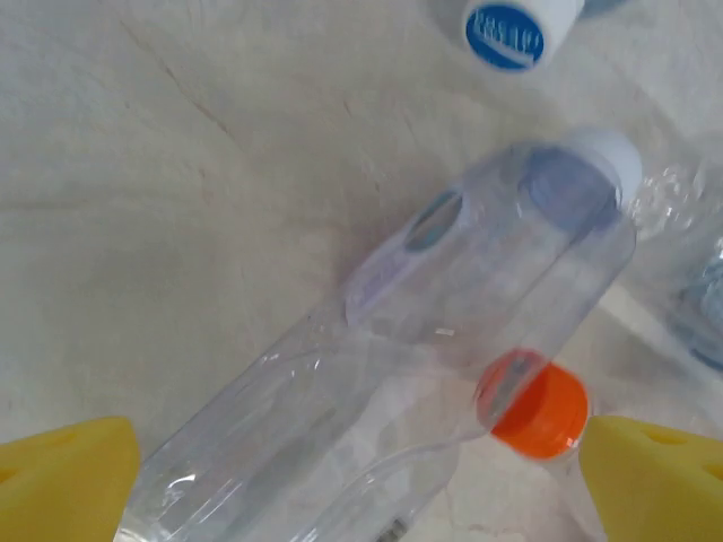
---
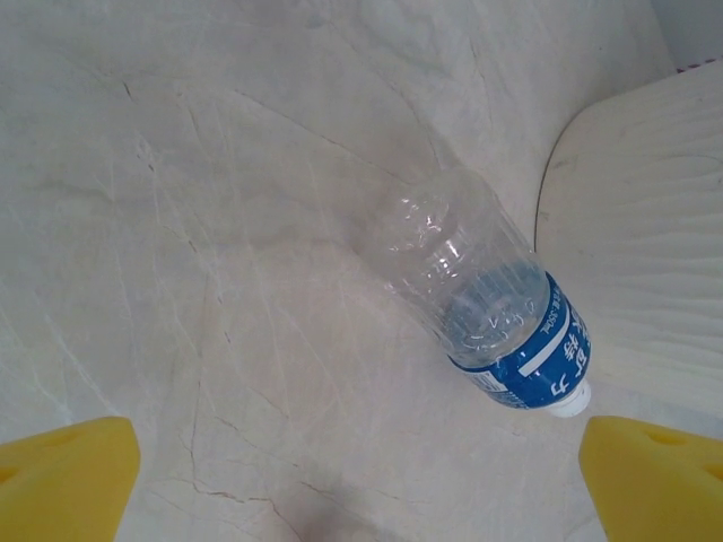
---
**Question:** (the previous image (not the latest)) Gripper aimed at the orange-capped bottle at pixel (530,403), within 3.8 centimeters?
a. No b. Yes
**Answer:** a.

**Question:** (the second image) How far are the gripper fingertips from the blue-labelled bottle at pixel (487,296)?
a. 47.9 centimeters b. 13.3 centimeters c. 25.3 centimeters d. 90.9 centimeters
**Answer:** b.

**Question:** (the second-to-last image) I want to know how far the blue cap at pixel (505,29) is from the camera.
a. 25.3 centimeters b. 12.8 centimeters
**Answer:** b.

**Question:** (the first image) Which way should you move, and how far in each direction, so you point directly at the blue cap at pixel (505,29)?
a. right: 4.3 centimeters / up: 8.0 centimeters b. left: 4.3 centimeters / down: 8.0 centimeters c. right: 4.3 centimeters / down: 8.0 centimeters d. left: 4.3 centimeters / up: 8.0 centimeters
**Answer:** a.

